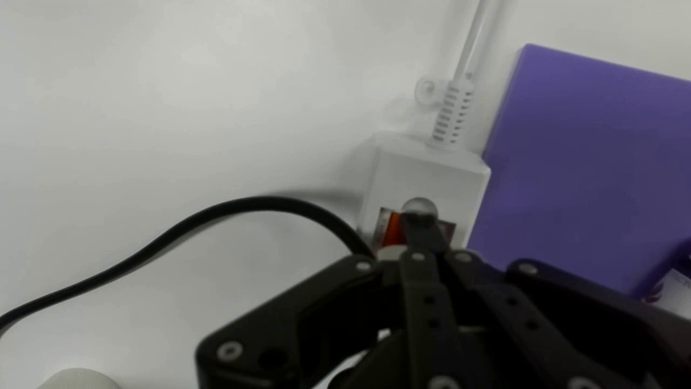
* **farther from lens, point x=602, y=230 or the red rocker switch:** Point x=602, y=230
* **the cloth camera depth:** Not in the image
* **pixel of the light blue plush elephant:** Not visible
